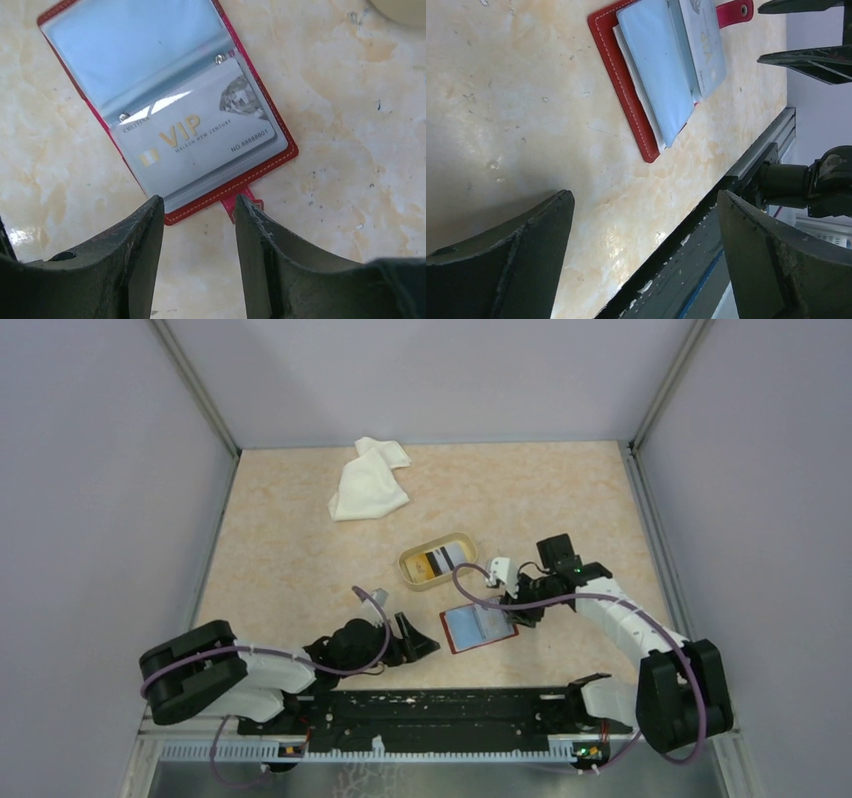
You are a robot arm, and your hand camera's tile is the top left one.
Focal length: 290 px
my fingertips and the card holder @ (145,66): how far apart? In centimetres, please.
8.9 centimetres.

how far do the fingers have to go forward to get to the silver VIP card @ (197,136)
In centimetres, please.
4.5 centimetres.

